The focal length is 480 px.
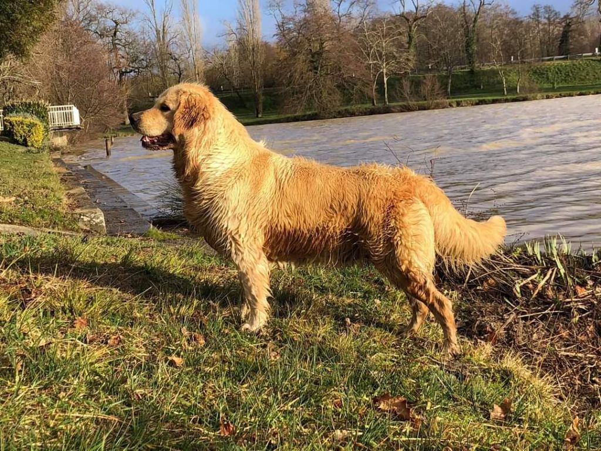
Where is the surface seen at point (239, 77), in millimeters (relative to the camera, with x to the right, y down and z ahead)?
(-8959, -21771, 70250)

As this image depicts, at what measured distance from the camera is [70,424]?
245 centimetres

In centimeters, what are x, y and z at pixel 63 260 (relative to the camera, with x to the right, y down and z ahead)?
(-248, 37, 498)

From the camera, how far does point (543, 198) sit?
1124cm

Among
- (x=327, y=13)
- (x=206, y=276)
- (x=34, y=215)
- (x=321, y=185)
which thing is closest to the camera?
(x=321, y=185)

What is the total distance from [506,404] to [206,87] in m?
3.77

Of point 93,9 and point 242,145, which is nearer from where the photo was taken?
point 242,145

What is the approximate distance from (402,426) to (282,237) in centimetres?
208

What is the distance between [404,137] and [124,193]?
628 inches

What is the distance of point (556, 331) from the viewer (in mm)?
4844

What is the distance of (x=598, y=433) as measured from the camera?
123 inches

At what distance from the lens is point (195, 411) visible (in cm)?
281

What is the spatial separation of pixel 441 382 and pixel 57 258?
3.96m

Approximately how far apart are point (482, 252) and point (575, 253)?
2946 millimetres

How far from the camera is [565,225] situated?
29.6ft

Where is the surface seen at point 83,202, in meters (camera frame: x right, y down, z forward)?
(-4.82, -0.50, 10.59)

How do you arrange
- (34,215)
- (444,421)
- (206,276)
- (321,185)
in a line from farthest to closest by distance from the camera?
(34,215)
(206,276)
(321,185)
(444,421)

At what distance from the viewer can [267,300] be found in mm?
4977

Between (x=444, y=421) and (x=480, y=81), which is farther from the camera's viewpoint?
(x=480, y=81)

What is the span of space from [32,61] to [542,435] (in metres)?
34.6

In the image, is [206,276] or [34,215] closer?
[206,276]

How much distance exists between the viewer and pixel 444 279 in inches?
237

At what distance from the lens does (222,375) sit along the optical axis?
325cm
